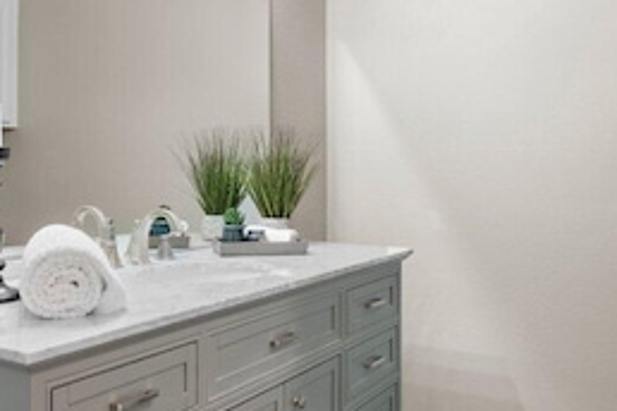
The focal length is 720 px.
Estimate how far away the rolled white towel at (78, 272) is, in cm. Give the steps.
Edges: (18, 287), (125, 287)
Actual size ≈ 19.7 cm
Size in the image = 125 - 18 = 107 px
Distance = focal length * actual size / size in the image = 720 * 19.7 / 107 = 132.6 cm
